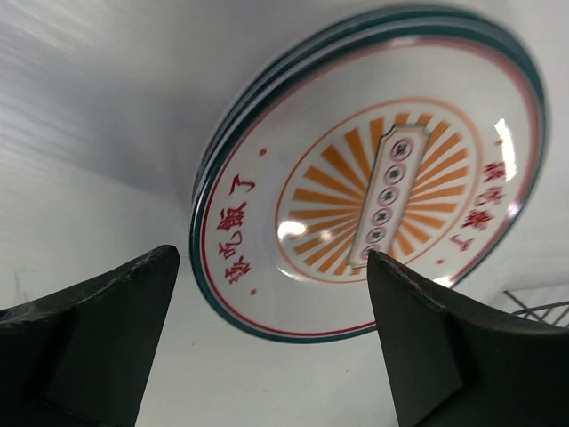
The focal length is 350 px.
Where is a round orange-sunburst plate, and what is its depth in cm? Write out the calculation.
Position in the image: (396, 146)
Endpoints: (195, 271), (539, 82)
Span in pixels = √((539 - 195)² + (271 - 82)²) = 393 px
Actual span ≈ 17.8 cm
Depth = focal length · actual span / span in pixels = 350 · 17.8 / 393 = 15.9 cm
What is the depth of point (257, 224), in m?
0.16
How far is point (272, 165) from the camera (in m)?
0.14
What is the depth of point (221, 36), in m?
0.13
